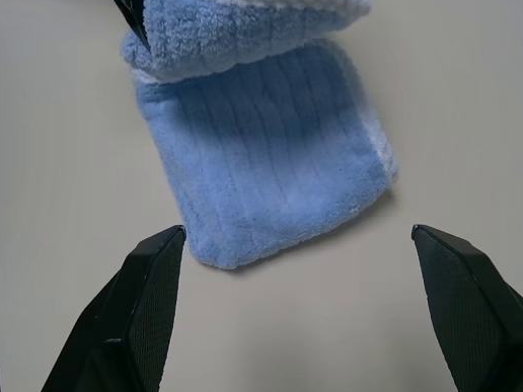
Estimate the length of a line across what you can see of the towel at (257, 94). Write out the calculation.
Physical span ≈ 13.2 cm
Opposite edges: (149, 126), (353, 66)
Apparent span = √((353 − 149)² + (126 − 66)²) = 213 px
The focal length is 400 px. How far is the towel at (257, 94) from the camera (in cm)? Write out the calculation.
Distance from the camera = focal length × physical span / apparent span = 400 × 13.2 / 213 = 24.8 cm
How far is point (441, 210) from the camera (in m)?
0.262
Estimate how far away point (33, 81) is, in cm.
27.7
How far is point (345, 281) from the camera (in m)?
0.255
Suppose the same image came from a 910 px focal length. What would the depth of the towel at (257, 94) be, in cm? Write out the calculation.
Distance from the camera = focal length × physical span / apparent span = 910 × 13.2 / 213 = 56.4 cm
